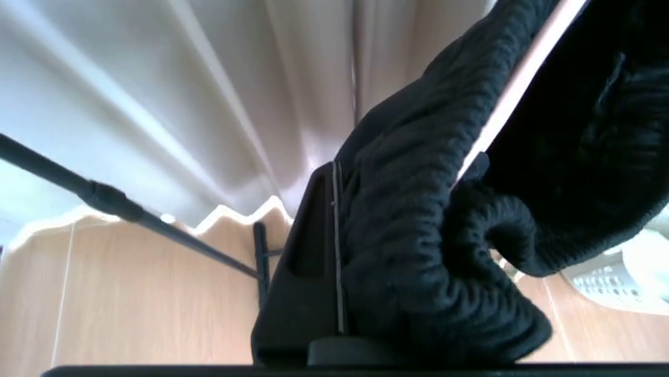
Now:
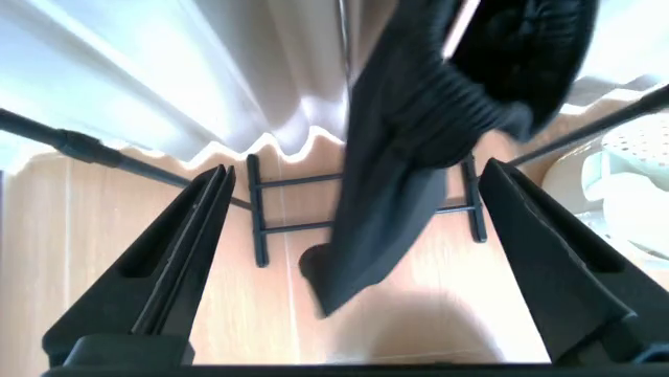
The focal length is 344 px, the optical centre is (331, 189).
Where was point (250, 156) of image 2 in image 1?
[256, 224]
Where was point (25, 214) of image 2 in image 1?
[18, 292]
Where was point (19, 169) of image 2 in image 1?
[19, 244]
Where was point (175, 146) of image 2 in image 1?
[182, 210]
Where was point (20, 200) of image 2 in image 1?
[15, 277]
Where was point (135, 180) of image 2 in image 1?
[138, 251]
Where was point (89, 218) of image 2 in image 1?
[86, 293]
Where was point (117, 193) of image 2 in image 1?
[118, 265]
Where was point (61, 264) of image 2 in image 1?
[49, 346]
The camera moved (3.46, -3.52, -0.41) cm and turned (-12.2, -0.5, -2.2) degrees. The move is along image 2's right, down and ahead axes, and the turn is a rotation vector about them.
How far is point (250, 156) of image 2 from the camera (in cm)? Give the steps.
Same point in image 1: (256, 224)
Lens distortion: small
Corrected for the turn = (256, 224) rotated by (12.2, 0.5, 2.2) degrees = (259, 148)
Disparity in x = 259 - 250 = 9 px, too small to triangulate
Depth ≈ 130.7 cm
